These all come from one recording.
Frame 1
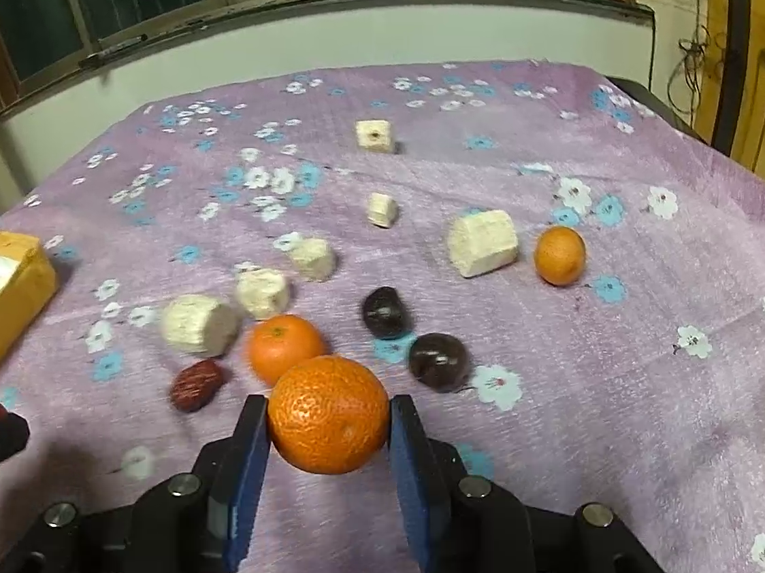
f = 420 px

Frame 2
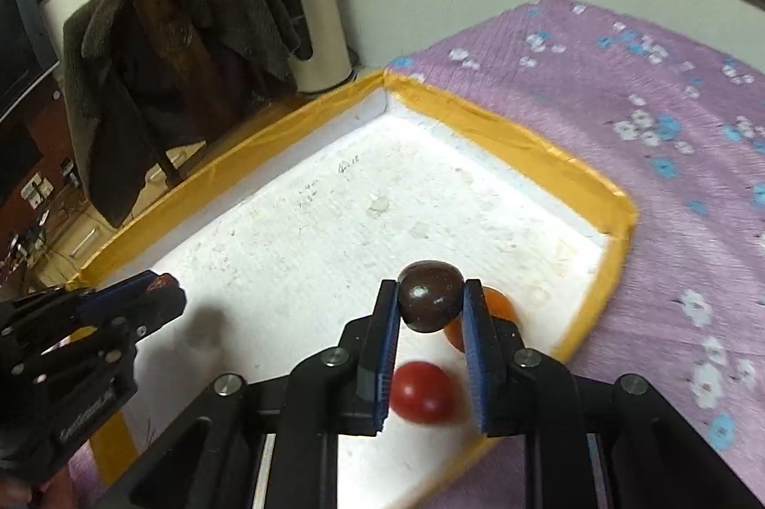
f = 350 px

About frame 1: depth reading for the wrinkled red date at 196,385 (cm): 18.1
